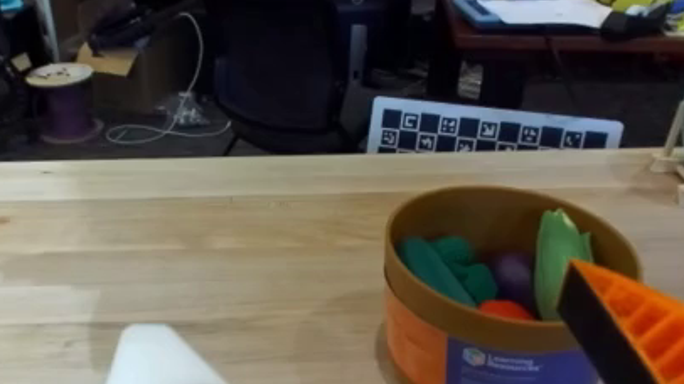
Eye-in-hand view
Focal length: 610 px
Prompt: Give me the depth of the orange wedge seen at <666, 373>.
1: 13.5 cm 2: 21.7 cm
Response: 1

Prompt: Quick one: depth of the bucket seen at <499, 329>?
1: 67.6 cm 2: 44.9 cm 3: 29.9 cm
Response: 3

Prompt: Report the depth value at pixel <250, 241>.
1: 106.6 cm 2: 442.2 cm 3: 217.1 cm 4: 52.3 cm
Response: 4

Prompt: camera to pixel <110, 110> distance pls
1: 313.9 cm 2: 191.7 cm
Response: 1

